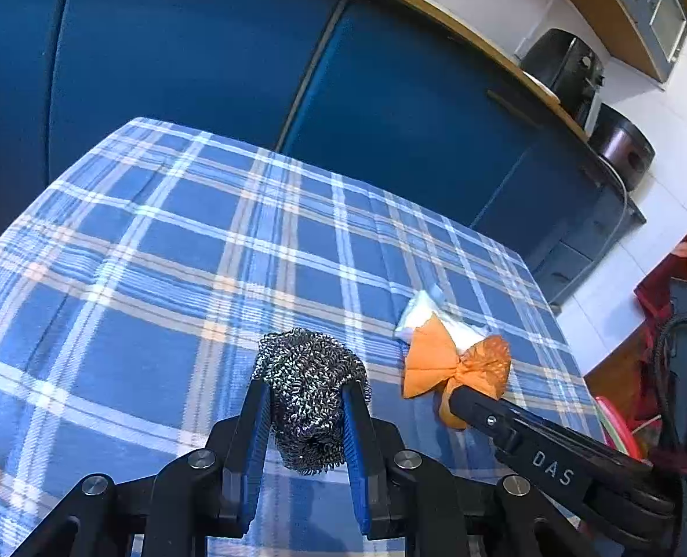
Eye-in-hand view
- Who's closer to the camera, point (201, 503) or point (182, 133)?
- point (201, 503)
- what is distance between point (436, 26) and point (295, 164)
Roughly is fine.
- 33 centimeters
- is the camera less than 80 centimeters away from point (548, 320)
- yes
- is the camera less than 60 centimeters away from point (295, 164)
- yes
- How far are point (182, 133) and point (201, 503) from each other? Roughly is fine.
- 37 centimeters
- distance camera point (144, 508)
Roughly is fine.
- 6 centimeters
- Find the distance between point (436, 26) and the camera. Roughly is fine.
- 43 centimeters
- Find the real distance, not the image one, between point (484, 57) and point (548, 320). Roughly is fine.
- 43 centimeters
